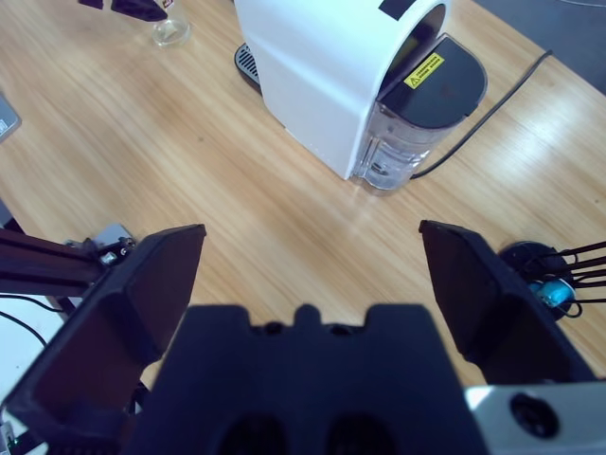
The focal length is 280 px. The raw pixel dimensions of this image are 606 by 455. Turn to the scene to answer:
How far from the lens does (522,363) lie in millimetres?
68

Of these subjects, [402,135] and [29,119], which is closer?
[402,135]

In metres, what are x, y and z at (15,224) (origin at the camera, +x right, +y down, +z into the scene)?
(-0.431, -0.024, 0.398)

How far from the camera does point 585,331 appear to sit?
0.365 meters

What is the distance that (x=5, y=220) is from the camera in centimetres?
39.6

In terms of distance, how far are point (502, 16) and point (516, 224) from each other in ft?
5.468

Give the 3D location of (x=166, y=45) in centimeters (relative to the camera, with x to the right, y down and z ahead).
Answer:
(-24.2, -32.9, 46.7)

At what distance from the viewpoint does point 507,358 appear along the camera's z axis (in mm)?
73

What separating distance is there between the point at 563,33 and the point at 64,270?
87.57 inches

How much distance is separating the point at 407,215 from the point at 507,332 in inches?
13.54

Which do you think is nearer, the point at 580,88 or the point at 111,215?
the point at 111,215

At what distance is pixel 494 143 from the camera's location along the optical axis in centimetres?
42.5

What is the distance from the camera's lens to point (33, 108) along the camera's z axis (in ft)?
1.448

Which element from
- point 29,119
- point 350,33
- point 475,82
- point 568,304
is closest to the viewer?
point 350,33

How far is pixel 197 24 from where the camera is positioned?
47.7 cm

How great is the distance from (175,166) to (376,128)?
0.299 meters

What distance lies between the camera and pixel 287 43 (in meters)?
0.277

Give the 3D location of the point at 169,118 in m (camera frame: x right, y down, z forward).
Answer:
(-0.219, -0.189, 0.435)

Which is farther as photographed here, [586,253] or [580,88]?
[580,88]

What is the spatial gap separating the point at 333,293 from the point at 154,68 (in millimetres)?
461

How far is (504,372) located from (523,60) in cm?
59.6

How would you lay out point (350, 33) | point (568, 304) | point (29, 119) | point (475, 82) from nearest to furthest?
point (350, 33), point (475, 82), point (568, 304), point (29, 119)

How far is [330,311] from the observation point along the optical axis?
0.370m
